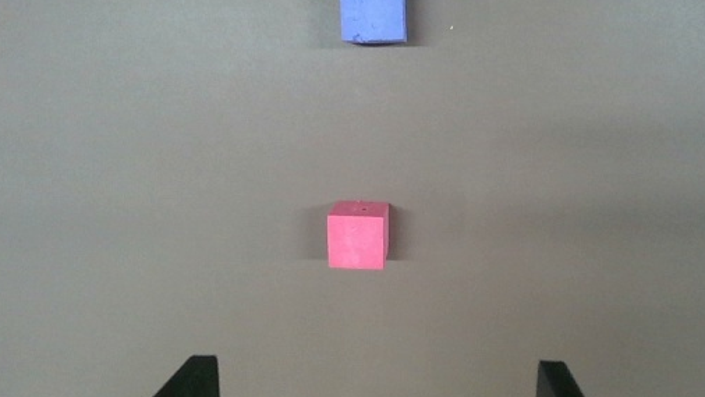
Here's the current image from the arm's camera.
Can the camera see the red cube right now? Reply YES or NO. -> YES.
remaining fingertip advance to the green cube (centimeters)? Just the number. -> Not in this picture.
